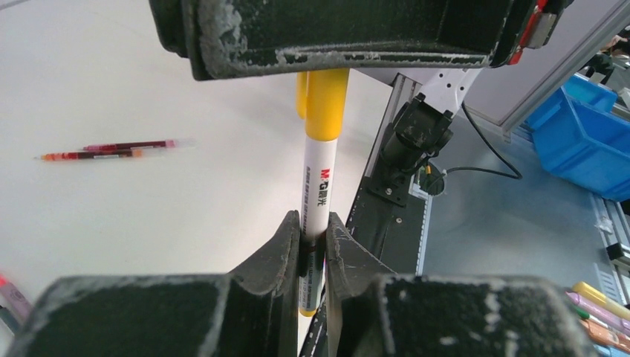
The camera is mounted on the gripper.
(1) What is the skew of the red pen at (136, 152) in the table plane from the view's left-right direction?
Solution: 19°
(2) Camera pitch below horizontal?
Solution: 49°
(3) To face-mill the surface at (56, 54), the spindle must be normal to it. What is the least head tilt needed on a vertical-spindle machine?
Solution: 0°
